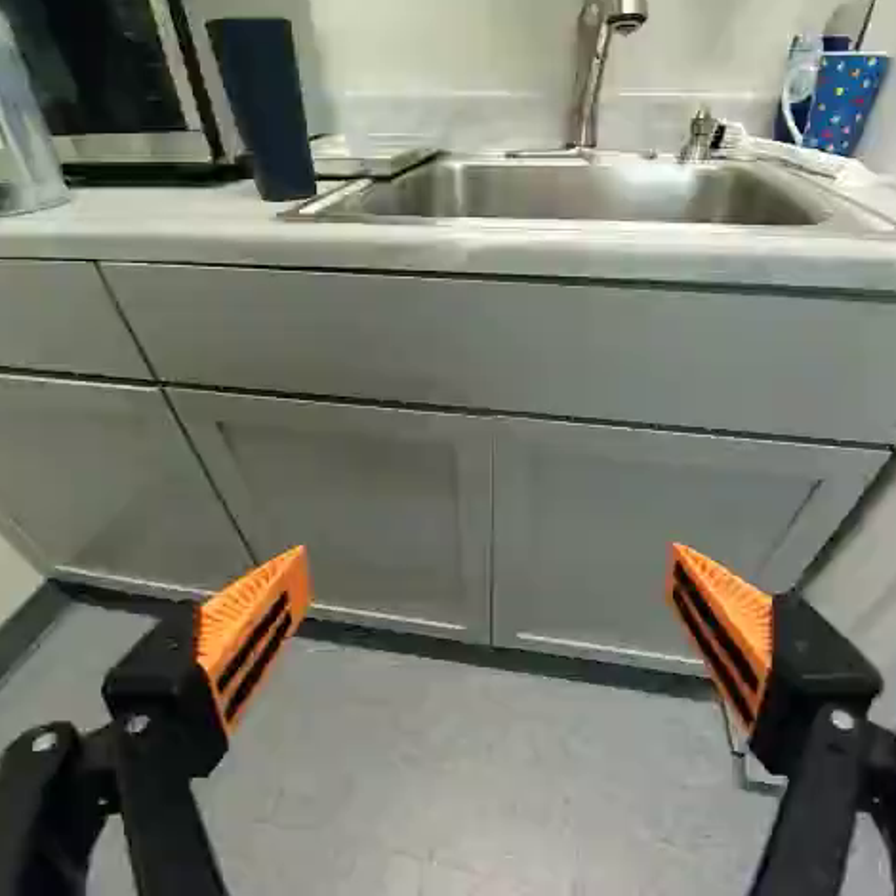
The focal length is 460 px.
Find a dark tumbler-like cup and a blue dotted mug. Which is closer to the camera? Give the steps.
Dark tumbler-like cup: at (262, 109), depth ~ 49.9 cm
Blue dotted mug: at (843, 105), depth ~ 64.3 cm
Comparison: 49.9 < 64.3
Closer to the camera: dark tumbler-like cup
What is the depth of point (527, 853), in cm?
76.7
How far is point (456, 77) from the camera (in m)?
0.85
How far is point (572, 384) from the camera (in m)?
0.52
